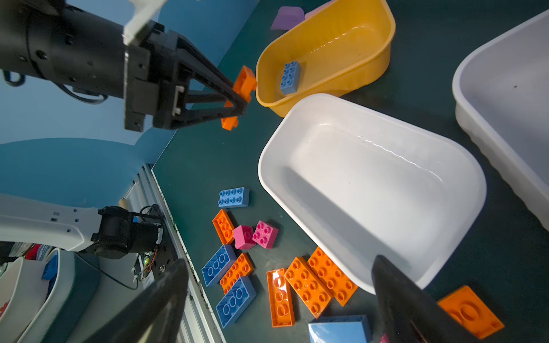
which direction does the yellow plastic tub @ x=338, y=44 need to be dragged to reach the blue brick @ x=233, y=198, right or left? Left
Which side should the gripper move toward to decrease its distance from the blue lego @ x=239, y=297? Left
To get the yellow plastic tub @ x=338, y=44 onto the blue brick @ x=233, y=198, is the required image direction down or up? Down
